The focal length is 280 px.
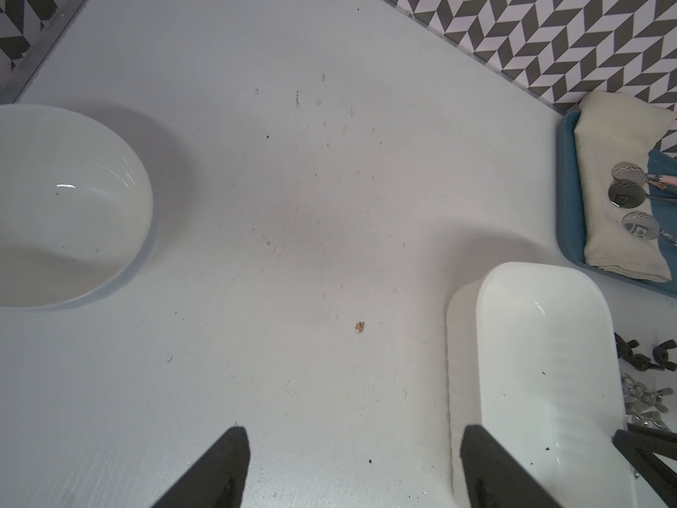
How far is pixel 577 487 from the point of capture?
0.29 metres

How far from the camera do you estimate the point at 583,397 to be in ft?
1.02

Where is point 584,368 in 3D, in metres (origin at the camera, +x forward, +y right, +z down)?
(0.319, 0.273, 0.120)

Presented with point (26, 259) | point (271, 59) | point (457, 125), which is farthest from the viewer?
point (457, 125)

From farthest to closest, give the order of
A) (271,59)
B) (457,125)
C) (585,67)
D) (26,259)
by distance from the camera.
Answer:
(585,67) > (457,125) > (271,59) > (26,259)

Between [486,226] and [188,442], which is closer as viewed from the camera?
[188,442]

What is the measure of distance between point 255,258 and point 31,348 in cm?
17.5

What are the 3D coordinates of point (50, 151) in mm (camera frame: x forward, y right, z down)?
(212, -217, -72)

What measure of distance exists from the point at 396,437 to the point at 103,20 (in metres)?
0.47

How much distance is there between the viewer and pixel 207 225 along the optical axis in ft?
0.86

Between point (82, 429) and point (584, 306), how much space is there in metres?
0.48

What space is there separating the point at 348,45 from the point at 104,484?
18.61 inches

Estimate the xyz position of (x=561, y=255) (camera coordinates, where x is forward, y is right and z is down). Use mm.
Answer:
(392, 300, 2)

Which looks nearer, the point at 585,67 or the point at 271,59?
the point at 271,59

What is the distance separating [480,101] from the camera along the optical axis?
0.42 meters

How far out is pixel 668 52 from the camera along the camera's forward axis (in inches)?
15.22

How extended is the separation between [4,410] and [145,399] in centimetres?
8.8

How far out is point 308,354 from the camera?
26.3 cm

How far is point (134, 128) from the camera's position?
10.40 inches

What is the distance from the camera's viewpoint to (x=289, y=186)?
0.30 metres

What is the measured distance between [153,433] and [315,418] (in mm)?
130

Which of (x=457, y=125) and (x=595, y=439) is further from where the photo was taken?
(x=457, y=125)

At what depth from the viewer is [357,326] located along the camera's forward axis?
28.2 cm
